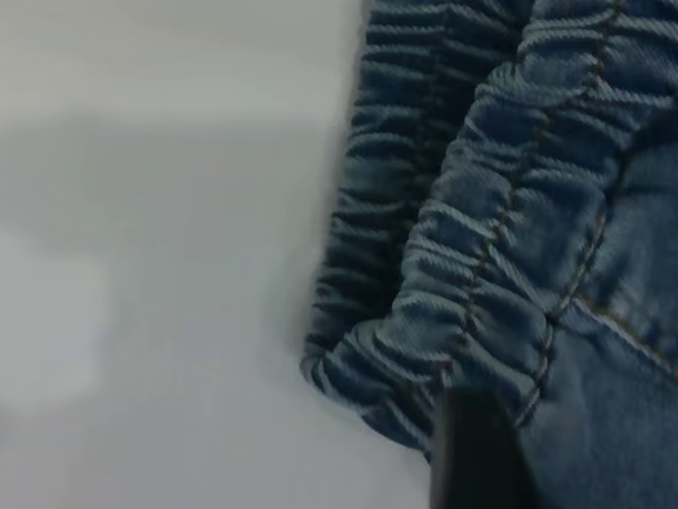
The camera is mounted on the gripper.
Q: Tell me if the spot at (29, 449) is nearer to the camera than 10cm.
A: no
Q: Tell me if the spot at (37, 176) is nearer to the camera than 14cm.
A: no
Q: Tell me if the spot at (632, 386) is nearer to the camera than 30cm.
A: yes
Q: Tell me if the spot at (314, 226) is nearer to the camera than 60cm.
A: yes
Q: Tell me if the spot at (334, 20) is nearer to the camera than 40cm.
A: yes
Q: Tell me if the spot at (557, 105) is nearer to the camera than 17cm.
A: no
